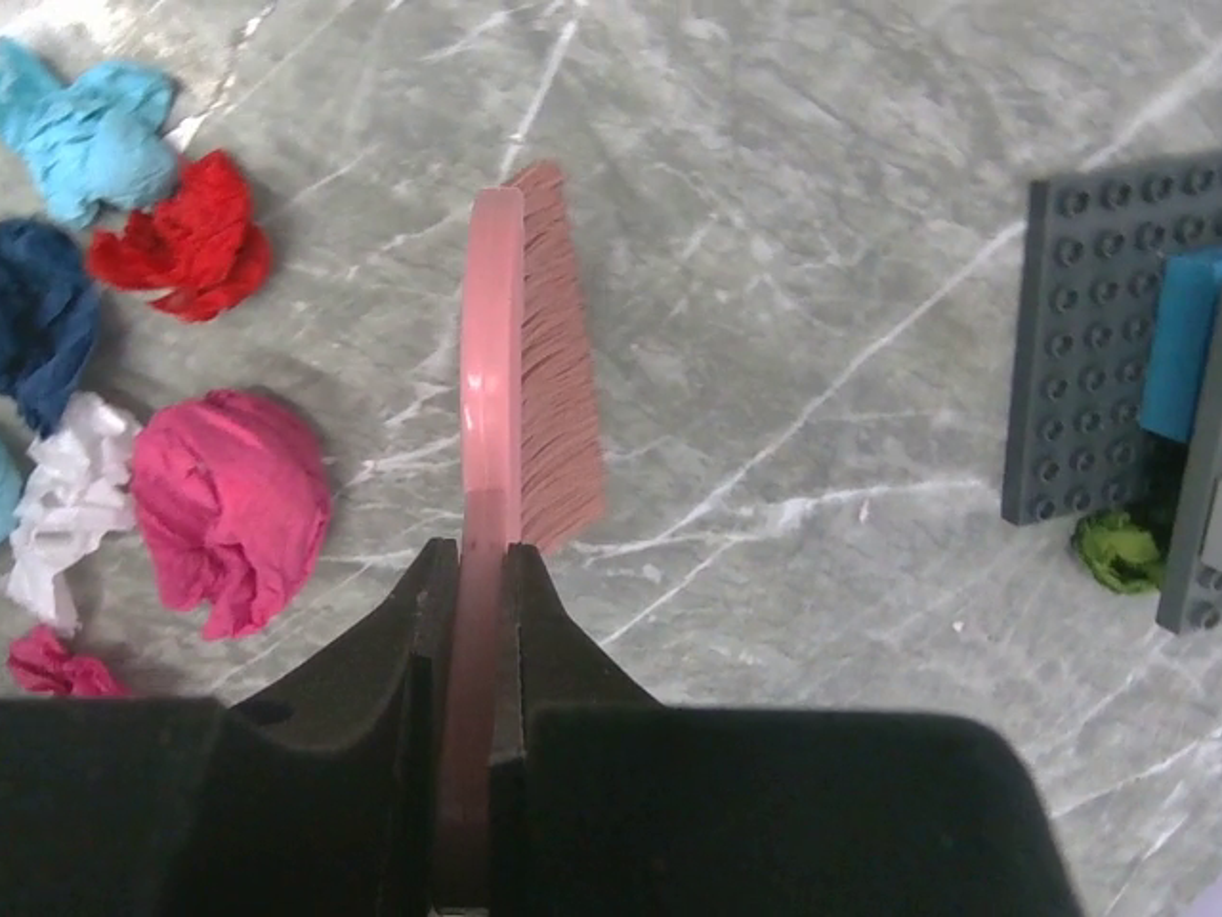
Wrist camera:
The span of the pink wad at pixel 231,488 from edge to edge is 51 millimetres.
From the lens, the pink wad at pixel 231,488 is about 214 millimetres away.
